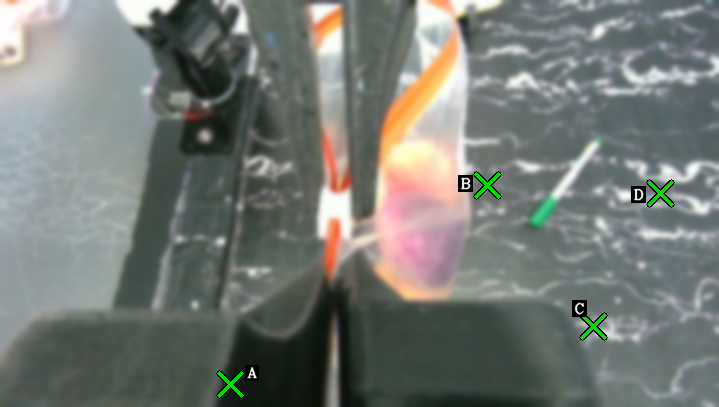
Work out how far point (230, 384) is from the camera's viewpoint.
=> That's 3.8 cm.
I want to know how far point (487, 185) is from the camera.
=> 43.0 cm, roughly.
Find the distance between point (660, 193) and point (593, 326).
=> About 17.7 cm.
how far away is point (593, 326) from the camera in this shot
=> 36.7 cm from the camera.
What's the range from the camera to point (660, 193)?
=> Roughly 41.1 cm from the viewpoint.
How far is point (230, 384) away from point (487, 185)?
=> That's roughly 42.7 cm.
